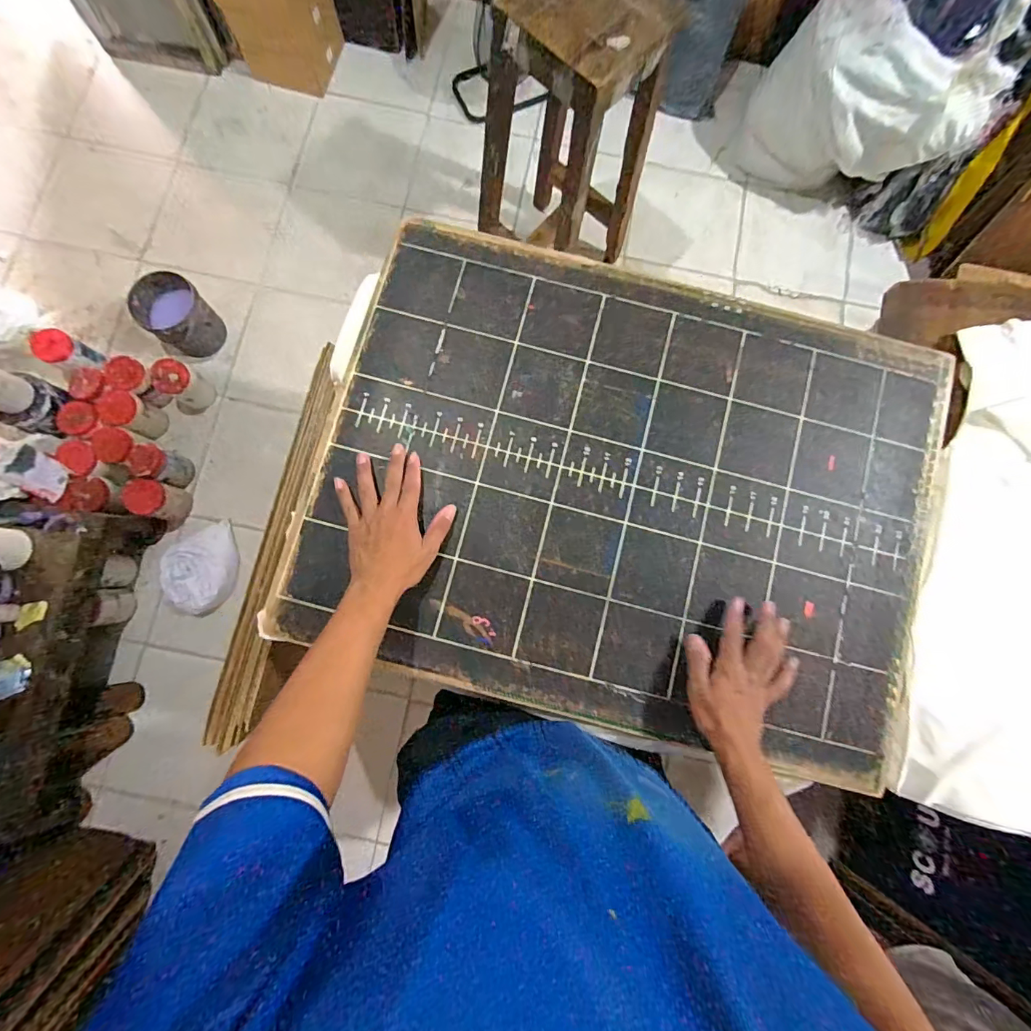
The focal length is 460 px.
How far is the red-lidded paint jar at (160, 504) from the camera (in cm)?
136.9
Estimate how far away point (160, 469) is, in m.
1.323
